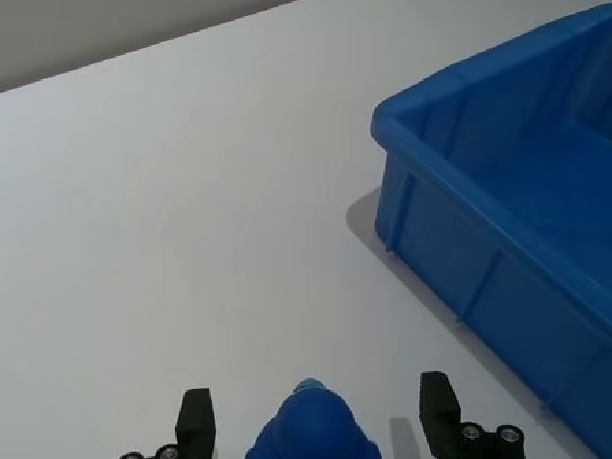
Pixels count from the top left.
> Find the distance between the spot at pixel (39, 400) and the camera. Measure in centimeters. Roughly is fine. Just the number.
19
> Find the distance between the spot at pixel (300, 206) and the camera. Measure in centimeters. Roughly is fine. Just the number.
27
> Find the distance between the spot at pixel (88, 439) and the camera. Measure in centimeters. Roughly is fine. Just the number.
19
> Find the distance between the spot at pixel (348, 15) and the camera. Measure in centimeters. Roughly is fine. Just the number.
38
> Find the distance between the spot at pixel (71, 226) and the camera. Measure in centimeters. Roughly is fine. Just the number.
24
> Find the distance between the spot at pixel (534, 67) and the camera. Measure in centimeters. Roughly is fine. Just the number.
25
